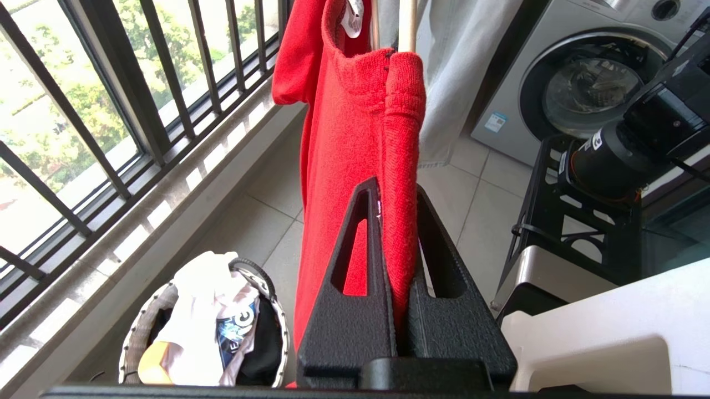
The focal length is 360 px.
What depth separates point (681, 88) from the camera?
376mm

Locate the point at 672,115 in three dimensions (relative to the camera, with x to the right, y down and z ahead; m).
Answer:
(0.340, -0.096, 0.391)

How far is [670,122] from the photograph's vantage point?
394mm

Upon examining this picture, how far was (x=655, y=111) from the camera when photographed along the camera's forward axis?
401mm

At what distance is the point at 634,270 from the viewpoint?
46.1 centimetres

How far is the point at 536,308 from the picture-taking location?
40.2 cm

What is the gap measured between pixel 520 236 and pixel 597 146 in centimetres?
15.8

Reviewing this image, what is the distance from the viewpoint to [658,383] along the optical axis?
0.24 meters

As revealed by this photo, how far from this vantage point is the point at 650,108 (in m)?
0.41

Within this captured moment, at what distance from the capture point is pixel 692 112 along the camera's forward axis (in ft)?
1.24

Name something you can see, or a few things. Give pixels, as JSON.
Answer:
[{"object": "laundry basket", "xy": [282, 332]}, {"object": "garment", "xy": [343, 138]}, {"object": "washing machine", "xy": [588, 83]}]

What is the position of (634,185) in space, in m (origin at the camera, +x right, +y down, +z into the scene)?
(0.361, -0.024, 0.471)
